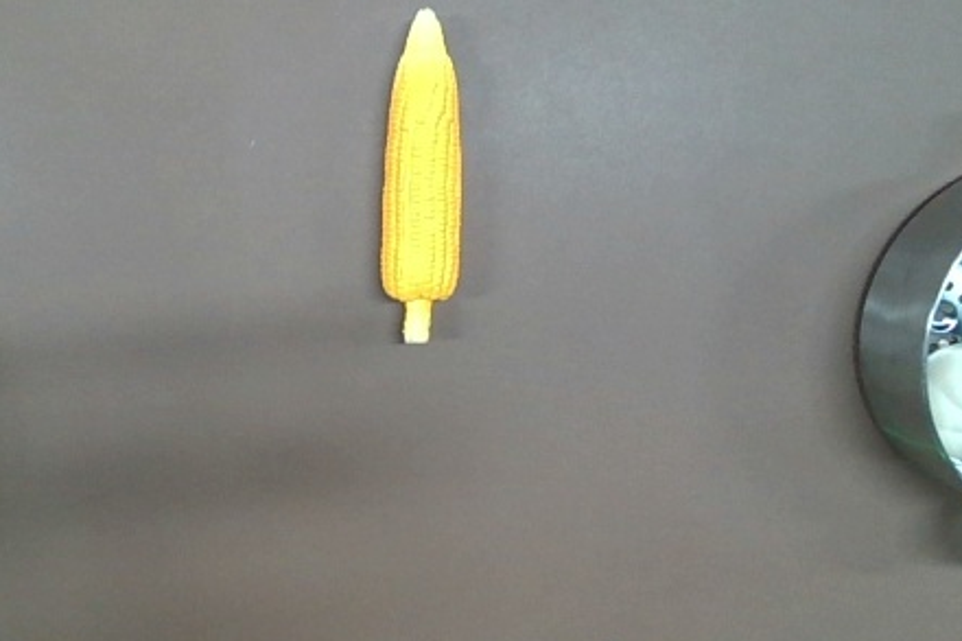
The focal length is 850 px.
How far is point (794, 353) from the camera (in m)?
0.576
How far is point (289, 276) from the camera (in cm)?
58.3
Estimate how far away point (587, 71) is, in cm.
54.9
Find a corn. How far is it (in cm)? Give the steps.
Pixel: (423, 117)
Opposite edges: (420, 12), (420, 342)
Span in the image = 342 − 12 = 330 px
Real span ≈ 21.0 cm
Distance = focal length × real span ÷ span in the image = 850 × 21.0 ÷ 330 = 54.1 cm
